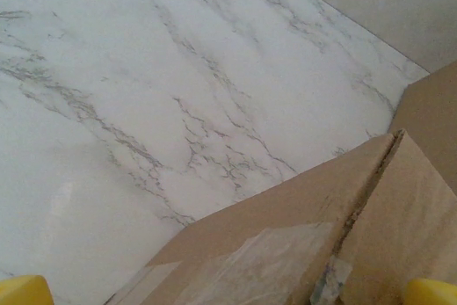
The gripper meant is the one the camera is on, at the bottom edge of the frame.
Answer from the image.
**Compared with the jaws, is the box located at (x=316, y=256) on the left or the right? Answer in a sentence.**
With respect to the fingers, the box located at (x=316, y=256) is located on the right.

